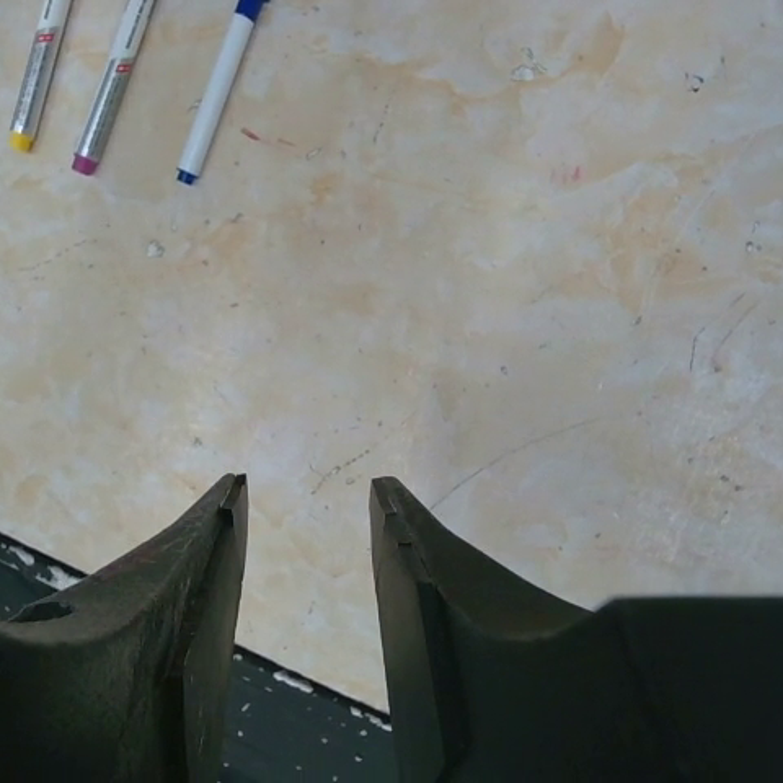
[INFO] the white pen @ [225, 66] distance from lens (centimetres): 26
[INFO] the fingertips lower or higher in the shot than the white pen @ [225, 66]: lower
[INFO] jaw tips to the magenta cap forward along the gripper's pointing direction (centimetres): 19
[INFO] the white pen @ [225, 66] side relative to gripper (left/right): left
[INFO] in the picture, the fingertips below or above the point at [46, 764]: above
